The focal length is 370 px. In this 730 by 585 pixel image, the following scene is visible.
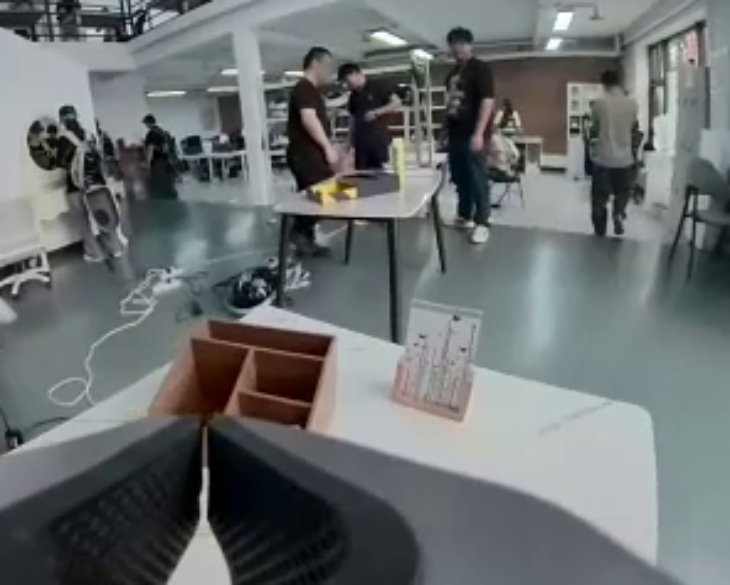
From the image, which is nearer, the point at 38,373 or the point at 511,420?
the point at 511,420

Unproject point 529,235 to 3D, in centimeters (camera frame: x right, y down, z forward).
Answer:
(157.3, -49.7, 368.5)

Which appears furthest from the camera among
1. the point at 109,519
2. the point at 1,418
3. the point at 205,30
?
the point at 205,30

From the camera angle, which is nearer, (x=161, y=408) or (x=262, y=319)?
(x=161, y=408)

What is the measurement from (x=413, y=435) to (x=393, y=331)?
4.156ft

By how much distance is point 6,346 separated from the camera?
1598 mm

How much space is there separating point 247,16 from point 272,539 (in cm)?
506.1

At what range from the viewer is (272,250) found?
324.7cm

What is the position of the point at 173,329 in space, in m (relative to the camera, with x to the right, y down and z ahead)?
(-1.101, 0.248, 2.010)

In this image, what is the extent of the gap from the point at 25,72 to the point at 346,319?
3823 mm

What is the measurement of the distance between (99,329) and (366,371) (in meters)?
2.076

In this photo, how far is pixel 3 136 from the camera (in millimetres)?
2137

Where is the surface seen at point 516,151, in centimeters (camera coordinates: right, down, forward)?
(221.5, -186.9, 526.0)

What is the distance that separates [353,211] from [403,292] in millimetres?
1046

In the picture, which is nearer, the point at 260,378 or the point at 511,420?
the point at 260,378

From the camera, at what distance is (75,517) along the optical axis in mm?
55

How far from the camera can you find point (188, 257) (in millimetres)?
3066

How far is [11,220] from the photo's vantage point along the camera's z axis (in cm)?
203.9

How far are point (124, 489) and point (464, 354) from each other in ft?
1.623

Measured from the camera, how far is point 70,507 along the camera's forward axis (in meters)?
0.054

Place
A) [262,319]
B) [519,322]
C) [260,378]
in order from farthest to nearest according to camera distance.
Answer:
[519,322] → [262,319] → [260,378]

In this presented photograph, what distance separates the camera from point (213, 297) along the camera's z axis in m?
2.397

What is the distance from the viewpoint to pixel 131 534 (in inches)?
2.66
